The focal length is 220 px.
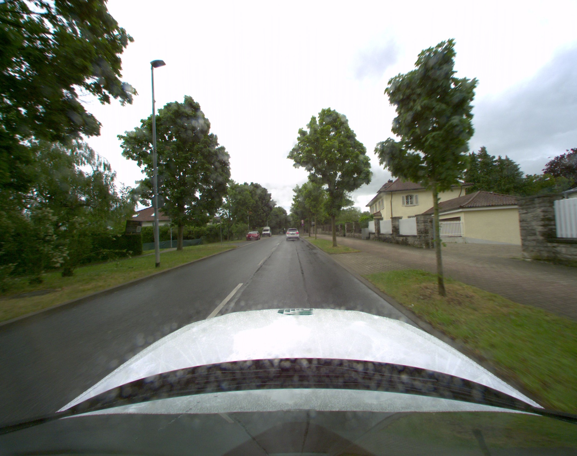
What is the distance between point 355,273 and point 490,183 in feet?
183

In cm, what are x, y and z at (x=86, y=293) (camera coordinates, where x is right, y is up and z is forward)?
(-474, -151, 496)

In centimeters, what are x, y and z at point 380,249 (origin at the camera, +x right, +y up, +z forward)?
(477, -124, 1163)

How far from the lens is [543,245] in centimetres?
633

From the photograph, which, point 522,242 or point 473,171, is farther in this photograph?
point 473,171

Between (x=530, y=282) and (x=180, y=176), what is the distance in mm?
19509

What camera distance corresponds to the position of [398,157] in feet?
15.0

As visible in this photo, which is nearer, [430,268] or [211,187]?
[430,268]

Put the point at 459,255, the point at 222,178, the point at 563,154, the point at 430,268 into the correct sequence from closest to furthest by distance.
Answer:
the point at 430,268 < the point at 459,255 < the point at 222,178 < the point at 563,154

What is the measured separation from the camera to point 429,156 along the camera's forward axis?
425 cm

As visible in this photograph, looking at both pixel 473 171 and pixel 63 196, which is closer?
pixel 63 196

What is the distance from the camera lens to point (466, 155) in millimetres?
4250

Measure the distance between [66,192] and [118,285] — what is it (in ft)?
35.3

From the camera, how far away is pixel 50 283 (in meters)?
6.35

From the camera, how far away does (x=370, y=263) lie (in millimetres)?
8168

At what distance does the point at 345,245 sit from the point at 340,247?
2144 mm

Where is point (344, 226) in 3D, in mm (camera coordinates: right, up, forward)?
(7868, 57, 32846)

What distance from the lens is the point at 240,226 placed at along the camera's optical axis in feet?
120

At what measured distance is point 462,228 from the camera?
2021cm

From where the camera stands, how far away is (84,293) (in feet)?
16.5

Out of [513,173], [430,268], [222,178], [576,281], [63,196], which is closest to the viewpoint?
[576,281]

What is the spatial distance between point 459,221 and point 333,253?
16.1 m

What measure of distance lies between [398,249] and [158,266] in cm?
1134
